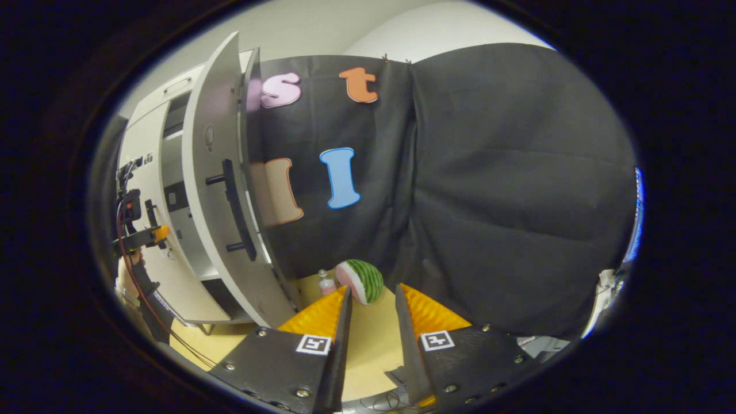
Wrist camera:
Query: How far is the worktop located at column 368, row 328 from the black cloth located at column 506, row 190, in cm? Just the number.
Result: 73.2
Query: Q: distance between the watermelon slice located at column 361, row 280 and the spot at pixel column 290, row 305, in cm? Just the number.
Result: 29.1
Query: is the spot at pixel column 398, row 218 closer than 50 centimeters to the camera
Return a boolean.
Result: false
Query: I wonder if the spot at pixel column 290, row 305 is further away from the camera than the watermelon slice located at column 361, row 280. Return a boolean.
Result: false
Query: Which has more distance from the camera: the worktop located at column 368, row 328 or the spot at pixel column 219, row 217?
Result: worktop located at column 368, row 328
Query: The black cloth located at column 506, row 190 — depth, in cm? Just the number.
Result: 50.4
Query: What's the distance from my viewpoint to the spot at pixel column 418, row 167, in cm? Just the number.
Result: 83.9
